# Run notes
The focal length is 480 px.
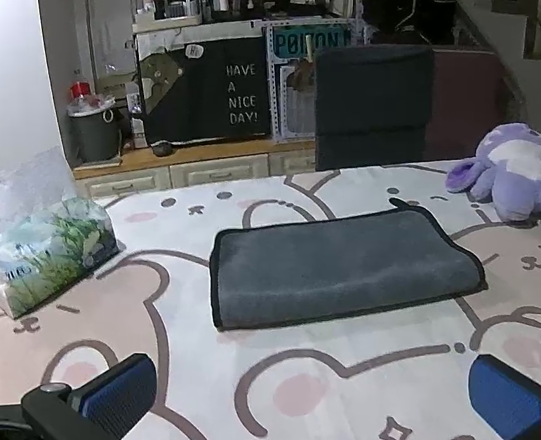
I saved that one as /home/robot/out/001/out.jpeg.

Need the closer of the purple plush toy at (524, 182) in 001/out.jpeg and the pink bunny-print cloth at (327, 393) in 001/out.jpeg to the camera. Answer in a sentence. The closer one is the pink bunny-print cloth.
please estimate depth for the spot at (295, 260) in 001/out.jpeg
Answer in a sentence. I'd estimate 562 mm.
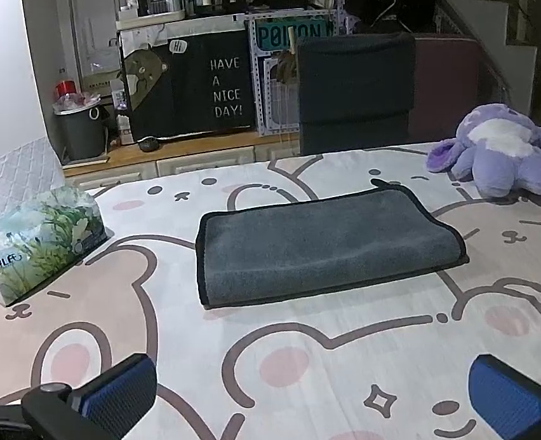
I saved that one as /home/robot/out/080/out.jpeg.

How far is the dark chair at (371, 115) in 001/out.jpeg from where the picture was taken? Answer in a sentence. It's about 1395 mm away.
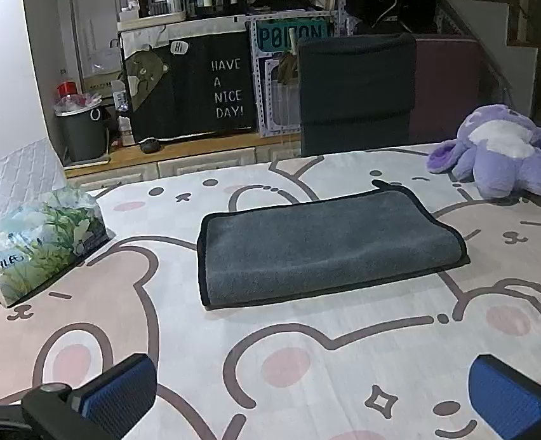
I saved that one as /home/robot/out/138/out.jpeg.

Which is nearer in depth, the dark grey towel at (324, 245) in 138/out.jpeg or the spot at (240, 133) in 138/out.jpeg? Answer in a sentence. That would be the dark grey towel at (324, 245) in 138/out.jpeg.
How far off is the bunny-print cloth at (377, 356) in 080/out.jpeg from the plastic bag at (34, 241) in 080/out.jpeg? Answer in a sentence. My estimate is 409 mm.
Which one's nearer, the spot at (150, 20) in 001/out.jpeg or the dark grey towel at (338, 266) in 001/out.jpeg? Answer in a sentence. It looks like the dark grey towel at (338, 266) in 001/out.jpeg is nearer.
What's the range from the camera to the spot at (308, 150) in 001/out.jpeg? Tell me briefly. Roughly 2309 mm from the viewpoint.
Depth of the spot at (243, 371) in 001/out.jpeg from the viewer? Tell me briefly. 426 mm, roughly.
